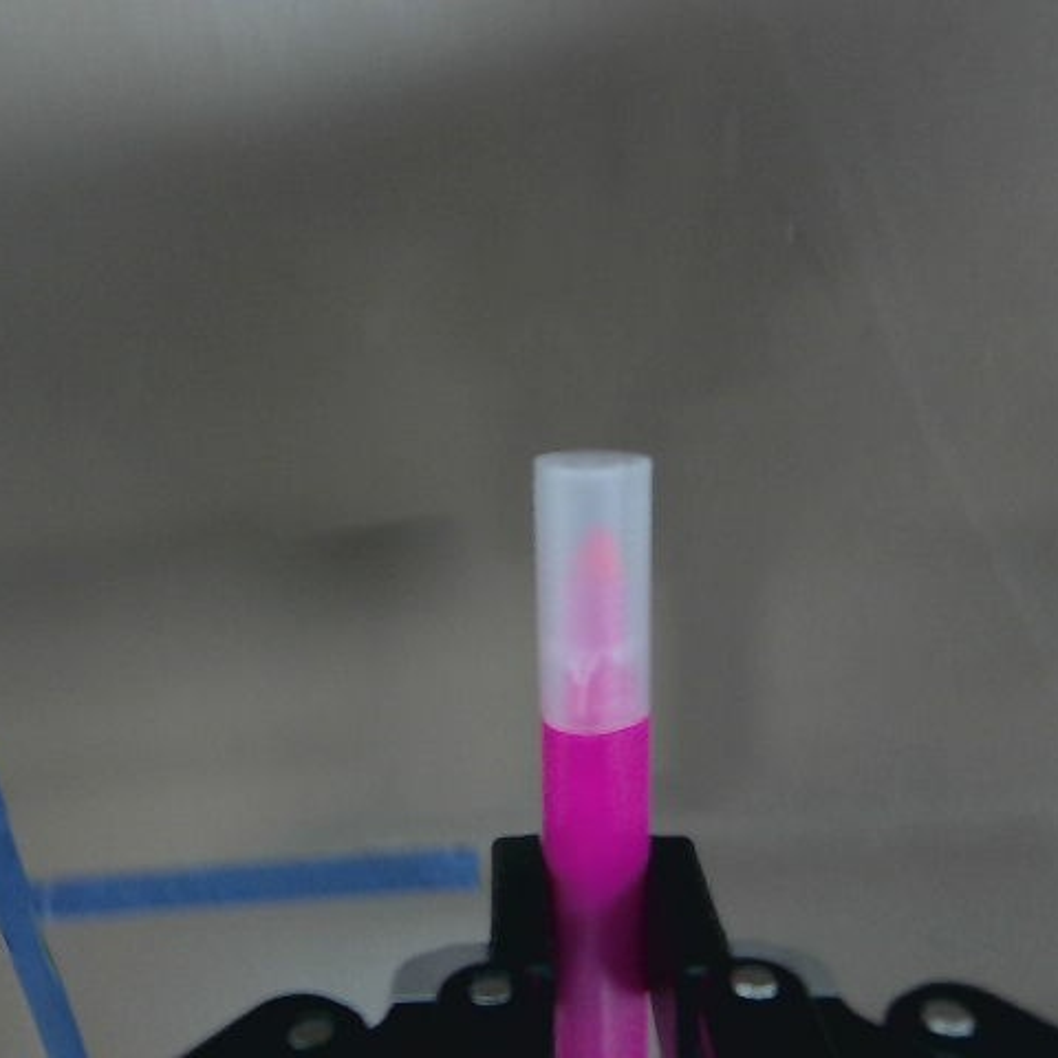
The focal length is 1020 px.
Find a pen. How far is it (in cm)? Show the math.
Pixel: (591, 494)
Edge pixels: (543, 754), (649, 754)
Span in pixels = 649 - 543 = 106 px
Real span ≈ 1.4 cm
Distance from the camera = focal length × real span / span in pixels = 1020 × 1.4 / 106 = 13.5 cm
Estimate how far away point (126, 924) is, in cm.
22.1
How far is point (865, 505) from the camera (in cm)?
17.8
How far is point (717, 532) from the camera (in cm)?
18.2
